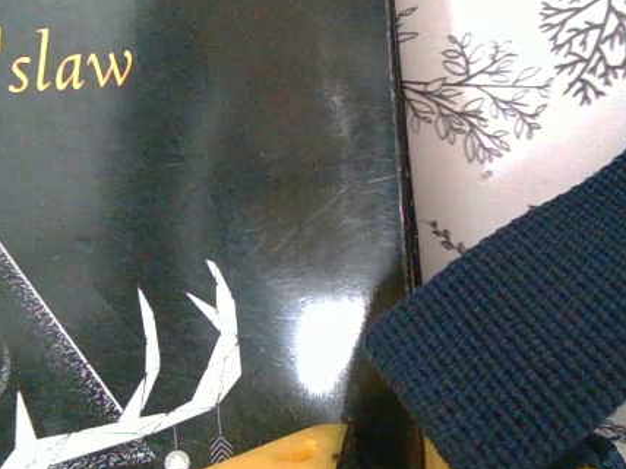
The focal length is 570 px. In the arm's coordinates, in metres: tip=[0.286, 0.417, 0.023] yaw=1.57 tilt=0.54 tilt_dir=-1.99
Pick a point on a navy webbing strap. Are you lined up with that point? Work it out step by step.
Navy webbing strap: at (607, 304)
Spot straight below the gripper: (396, 431)
Offset right in the picture ≈ 0.033 m
Offset up in the picture ≈ 0.033 m
Picture right, in the arm's axes = (cos(yaw), sin(yaw)) = (cos(1.57), sin(1.57)) = (0.001, 1.000)
Picture up, in the arm's axes = (-sin(yaw), cos(yaw)) = (-1.000, 0.001)
Move = offset right * picture right + offset up * picture up = 0.033 * (0.001, 1.000) + 0.033 * (-1.000, 0.001) = (-0.033, 0.033) m
Goal = tip + move = (0.286, 0.417) + (-0.033, 0.033) = (0.253, 0.450) m
Length of the move = sqrt((-0.033)^2 + 0.033^2) = 0.047 m
Lined up (within 0.02 m)? 0.047 >= 0.02, so no
